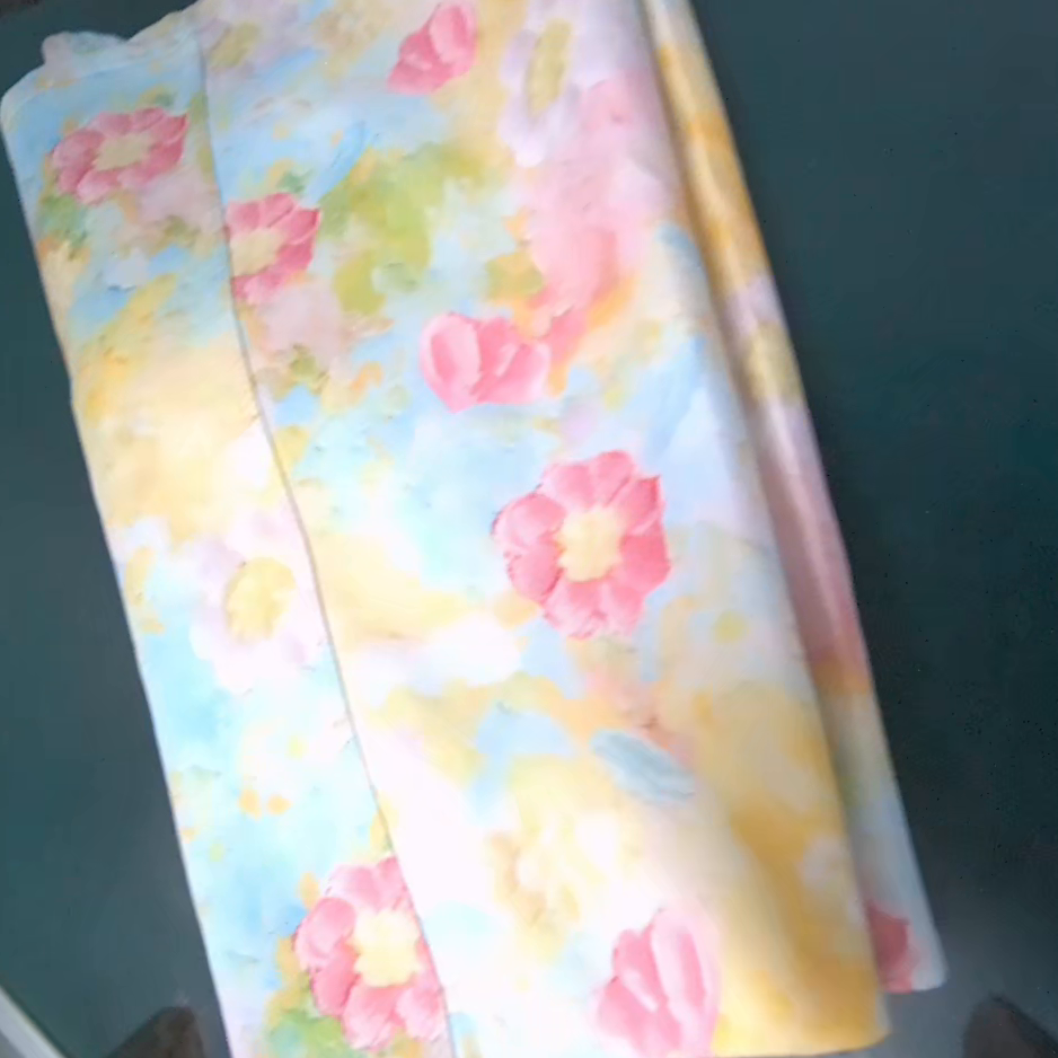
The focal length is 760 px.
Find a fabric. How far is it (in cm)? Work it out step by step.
Pixel: (449, 431)
Edge pixels: (126, 608), (812, 439)
Size in pixels = √((812 - 126)² + (608 - 439)²) = 707 px
Actual size ≈ 19.7 cm
Distance = focal length × actual size / size in pixels = 760 × 19.7 / 707 = 21.2 cm
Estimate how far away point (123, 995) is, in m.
0.26
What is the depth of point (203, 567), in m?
0.22
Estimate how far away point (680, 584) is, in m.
0.17
